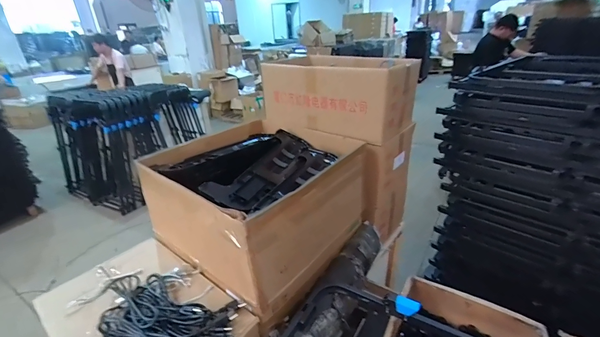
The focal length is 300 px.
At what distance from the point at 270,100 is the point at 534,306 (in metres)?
1.55

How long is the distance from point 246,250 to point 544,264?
1366 millimetres

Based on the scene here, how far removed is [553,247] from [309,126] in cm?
115.3

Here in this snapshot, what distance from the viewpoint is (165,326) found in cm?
74.0

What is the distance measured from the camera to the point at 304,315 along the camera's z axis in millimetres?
781

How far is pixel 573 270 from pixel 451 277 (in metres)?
0.56

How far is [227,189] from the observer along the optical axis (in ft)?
2.95

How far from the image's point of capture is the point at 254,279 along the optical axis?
27.85 inches

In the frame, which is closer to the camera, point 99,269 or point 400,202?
point 99,269

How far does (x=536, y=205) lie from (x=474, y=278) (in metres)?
0.52

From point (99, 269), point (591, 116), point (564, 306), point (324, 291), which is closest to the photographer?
point (324, 291)

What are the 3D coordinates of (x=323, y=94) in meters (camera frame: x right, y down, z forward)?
(0.087, -0.278, 1.127)

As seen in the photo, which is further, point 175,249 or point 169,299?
point 175,249

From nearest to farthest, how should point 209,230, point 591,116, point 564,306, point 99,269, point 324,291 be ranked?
point 209,230 < point 324,291 < point 99,269 < point 591,116 < point 564,306

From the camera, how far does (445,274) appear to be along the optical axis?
1.69 meters

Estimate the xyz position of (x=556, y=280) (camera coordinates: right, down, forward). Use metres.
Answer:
(1.098, 0.481, 1.284)

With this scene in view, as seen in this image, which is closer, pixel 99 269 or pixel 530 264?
pixel 99 269

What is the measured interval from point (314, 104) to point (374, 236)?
0.55 meters

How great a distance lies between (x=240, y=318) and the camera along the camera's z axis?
0.76 metres

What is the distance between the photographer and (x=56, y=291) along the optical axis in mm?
853

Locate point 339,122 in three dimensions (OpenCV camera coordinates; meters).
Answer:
(0.147, -0.171, 1.122)

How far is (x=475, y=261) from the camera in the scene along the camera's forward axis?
1555 mm

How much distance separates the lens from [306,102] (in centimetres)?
117.8
